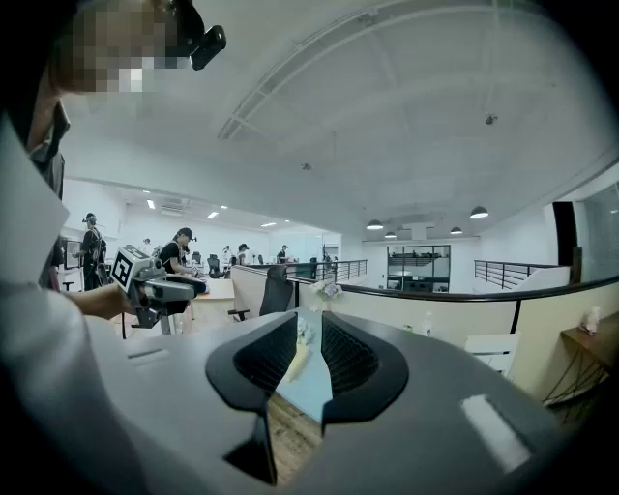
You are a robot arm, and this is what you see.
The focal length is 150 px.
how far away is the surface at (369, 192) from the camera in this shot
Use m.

4.616

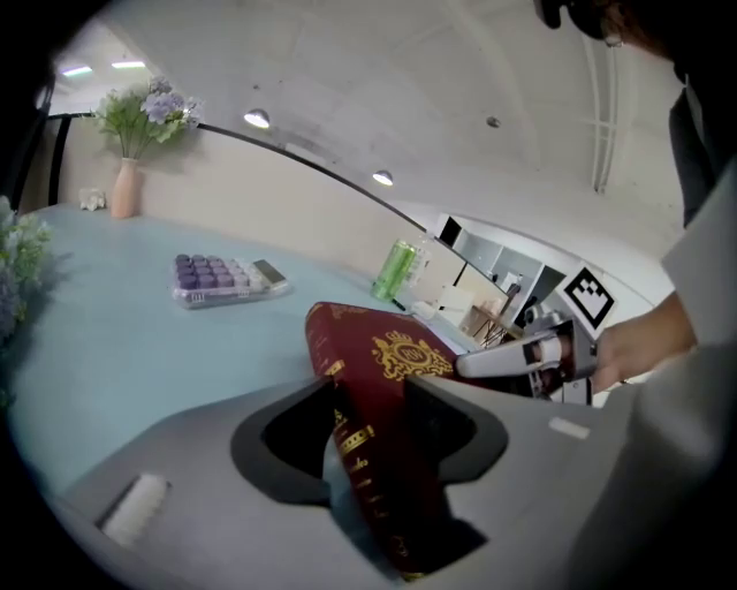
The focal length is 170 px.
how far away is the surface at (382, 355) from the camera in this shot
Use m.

0.137

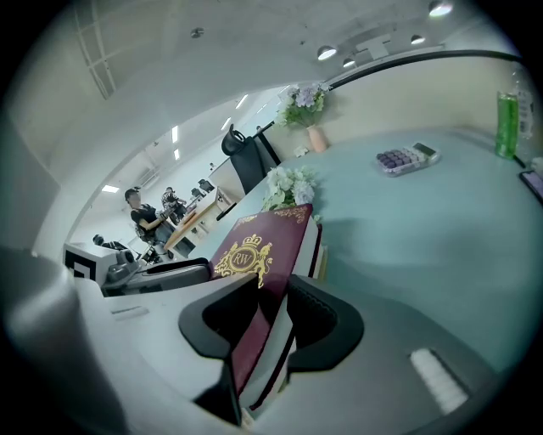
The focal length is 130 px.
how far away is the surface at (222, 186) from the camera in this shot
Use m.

2.034

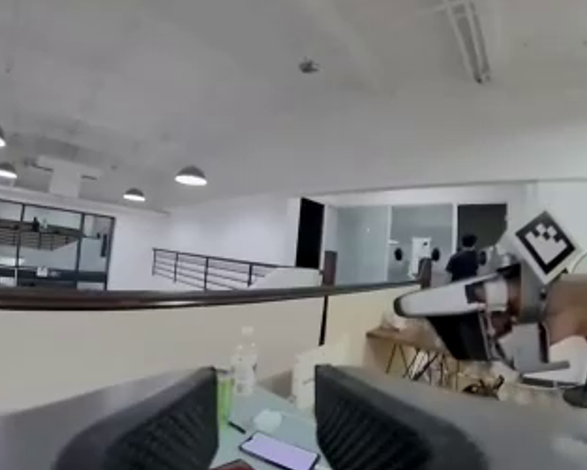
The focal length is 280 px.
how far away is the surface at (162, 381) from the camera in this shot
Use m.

0.081

